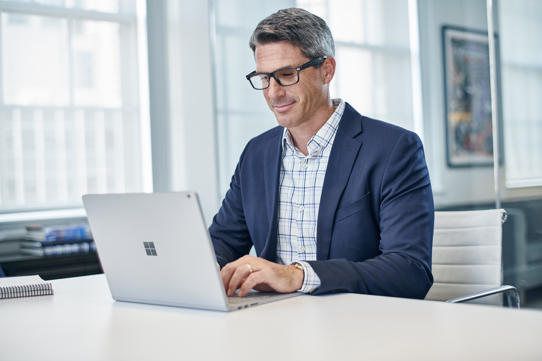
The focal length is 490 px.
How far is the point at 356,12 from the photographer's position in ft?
11.8

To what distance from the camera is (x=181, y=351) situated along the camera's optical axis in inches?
30.5

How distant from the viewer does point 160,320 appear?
38.5 inches

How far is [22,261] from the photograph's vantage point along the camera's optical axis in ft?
9.87

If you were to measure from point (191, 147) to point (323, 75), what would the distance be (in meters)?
2.22

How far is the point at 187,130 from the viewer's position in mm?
3721

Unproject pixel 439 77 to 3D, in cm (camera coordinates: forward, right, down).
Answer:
(291, 100, -61)

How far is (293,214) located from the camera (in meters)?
1.60

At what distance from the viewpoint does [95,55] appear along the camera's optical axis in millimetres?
3771

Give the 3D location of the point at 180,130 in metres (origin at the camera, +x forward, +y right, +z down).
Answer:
(3.75, -0.69, -0.38)

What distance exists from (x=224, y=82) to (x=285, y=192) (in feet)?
7.69

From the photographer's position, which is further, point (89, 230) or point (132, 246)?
point (89, 230)

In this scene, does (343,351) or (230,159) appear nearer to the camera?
(343,351)

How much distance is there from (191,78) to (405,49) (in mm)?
1580

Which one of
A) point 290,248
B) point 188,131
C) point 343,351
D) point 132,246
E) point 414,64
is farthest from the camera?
point 188,131

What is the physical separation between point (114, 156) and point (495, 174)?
2.70m

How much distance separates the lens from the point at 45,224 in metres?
3.49

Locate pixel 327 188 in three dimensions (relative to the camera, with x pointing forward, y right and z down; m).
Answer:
(1.47, 0.17, 0.02)

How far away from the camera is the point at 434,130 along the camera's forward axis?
2.97 meters

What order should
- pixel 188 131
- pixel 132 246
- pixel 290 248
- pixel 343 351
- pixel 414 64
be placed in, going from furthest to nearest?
pixel 188 131
pixel 414 64
pixel 290 248
pixel 132 246
pixel 343 351

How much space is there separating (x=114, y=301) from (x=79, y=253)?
2215 mm

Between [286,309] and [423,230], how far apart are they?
50cm
